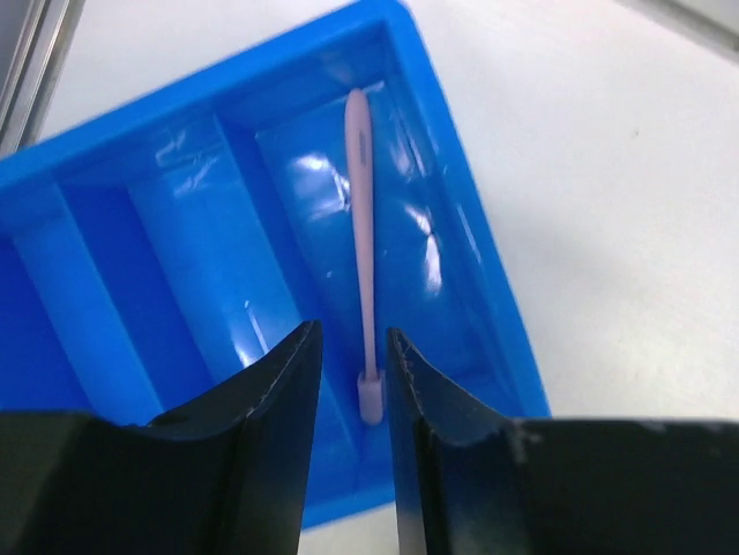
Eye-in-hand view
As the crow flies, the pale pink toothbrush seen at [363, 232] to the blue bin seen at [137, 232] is 13.3 cm.
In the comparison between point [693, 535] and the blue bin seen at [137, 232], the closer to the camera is point [693, 535].
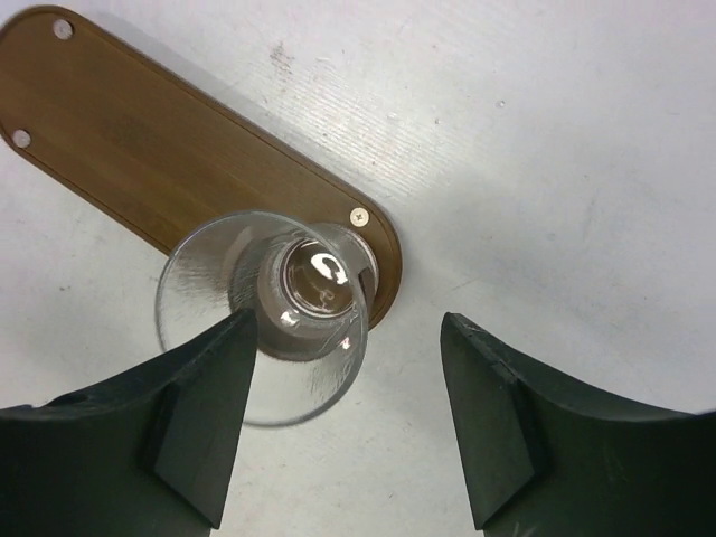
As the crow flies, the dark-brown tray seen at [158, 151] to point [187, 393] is 23.0 cm.
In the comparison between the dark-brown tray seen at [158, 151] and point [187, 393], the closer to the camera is point [187, 393].
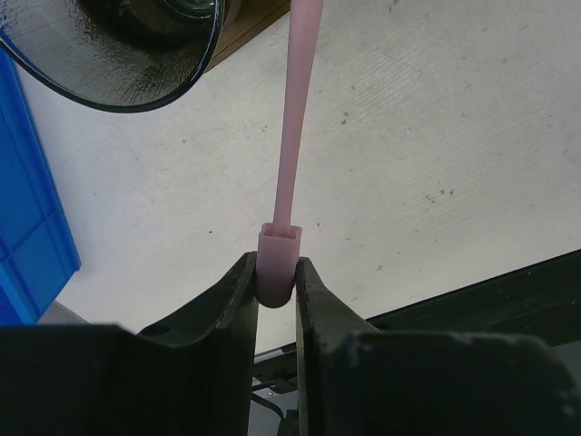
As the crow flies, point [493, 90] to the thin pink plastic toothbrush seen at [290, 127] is 19.0 cm.
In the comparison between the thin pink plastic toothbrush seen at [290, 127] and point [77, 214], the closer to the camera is the thin pink plastic toothbrush seen at [290, 127].
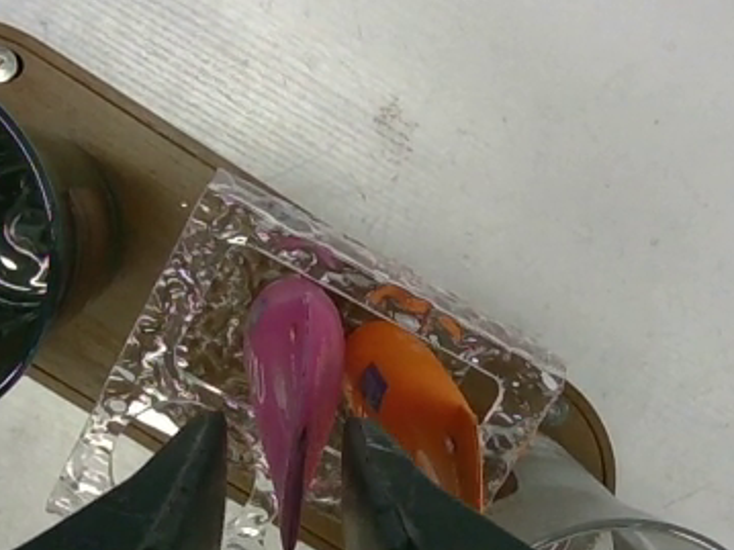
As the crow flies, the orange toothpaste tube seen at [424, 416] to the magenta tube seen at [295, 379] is 3.2 cm.
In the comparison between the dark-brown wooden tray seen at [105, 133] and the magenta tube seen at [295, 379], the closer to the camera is the magenta tube.
